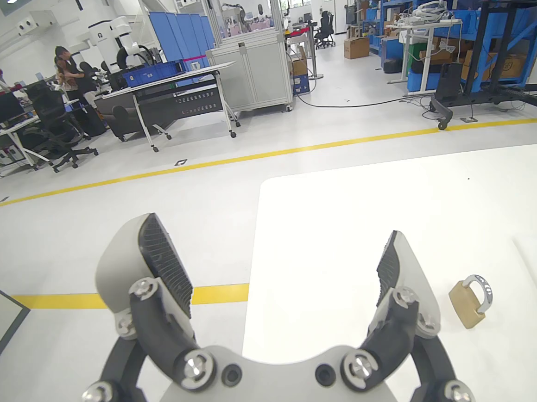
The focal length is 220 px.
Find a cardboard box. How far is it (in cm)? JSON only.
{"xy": [357, 46], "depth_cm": 499.7}
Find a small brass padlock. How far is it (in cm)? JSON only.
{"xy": [470, 311], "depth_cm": 23.3}
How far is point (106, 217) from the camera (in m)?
1.92
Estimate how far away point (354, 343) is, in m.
0.26
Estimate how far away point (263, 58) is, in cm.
278.2
